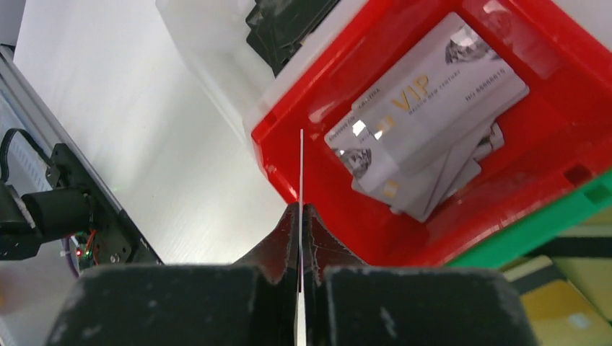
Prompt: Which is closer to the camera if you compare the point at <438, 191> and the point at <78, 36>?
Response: the point at <438, 191>

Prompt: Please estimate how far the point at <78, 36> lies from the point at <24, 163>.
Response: around 24.9 cm

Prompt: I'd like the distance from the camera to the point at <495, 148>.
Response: around 19.3 cm

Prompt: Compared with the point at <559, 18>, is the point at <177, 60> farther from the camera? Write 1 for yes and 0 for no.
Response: 1

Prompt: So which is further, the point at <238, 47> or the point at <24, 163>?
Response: the point at <24, 163>

